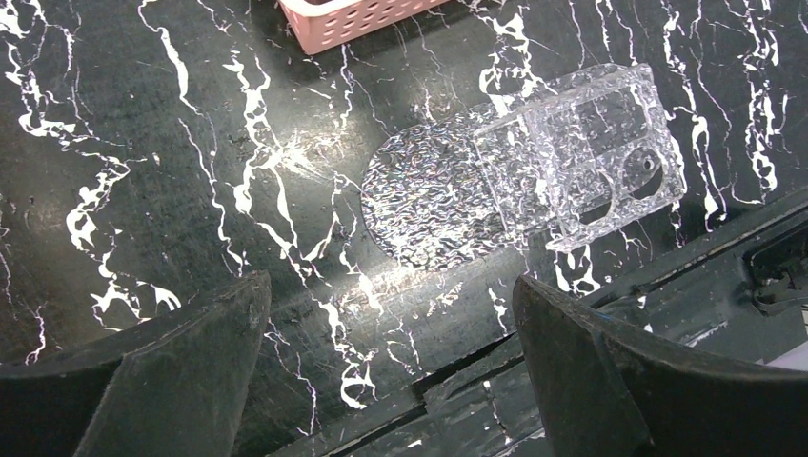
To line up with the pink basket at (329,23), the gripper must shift left.
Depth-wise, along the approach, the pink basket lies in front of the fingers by 18.4 cm.
